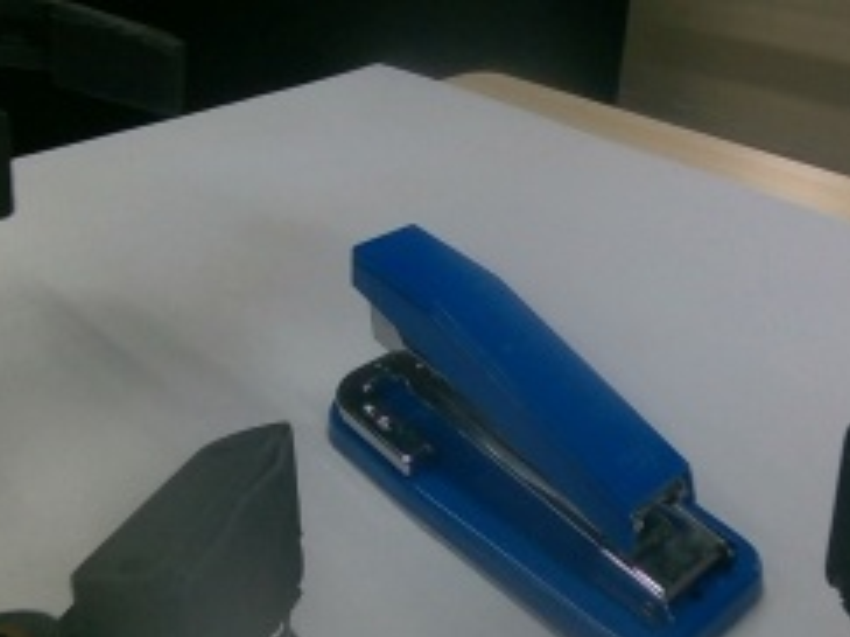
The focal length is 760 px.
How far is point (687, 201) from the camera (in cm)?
36.9
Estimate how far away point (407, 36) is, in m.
0.961
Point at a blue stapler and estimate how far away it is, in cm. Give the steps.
Position in the image: (487, 428)
Edge pixels: (445, 537), (599, 379)
Span in pixels = √((599 − 445)² + (537 − 379)²) = 221 px
Actual span ≈ 5.8 cm
Distance from the camera = focal length × actual span / span in pixels = 760 × 5.8 / 221 = 19.9 cm
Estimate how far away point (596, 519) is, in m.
0.176
